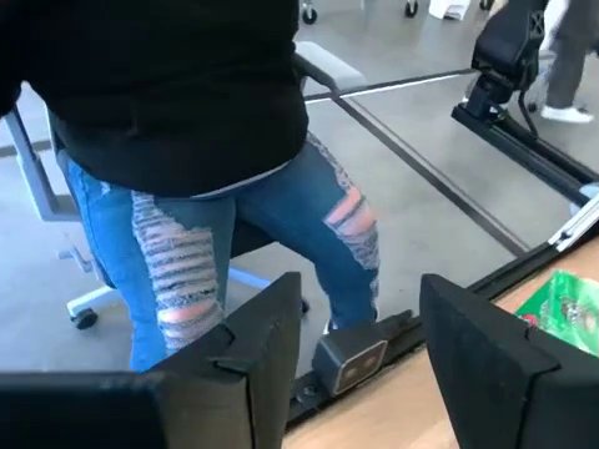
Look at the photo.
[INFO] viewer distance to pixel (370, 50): 10ft
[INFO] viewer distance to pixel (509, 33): 2ft
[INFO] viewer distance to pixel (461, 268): 5ft
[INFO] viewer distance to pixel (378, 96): 8ft
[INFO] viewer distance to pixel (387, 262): 5ft
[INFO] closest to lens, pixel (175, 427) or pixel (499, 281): Pixel (175, 427)
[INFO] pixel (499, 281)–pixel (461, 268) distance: 4ft
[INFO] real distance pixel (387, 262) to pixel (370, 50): 7ft
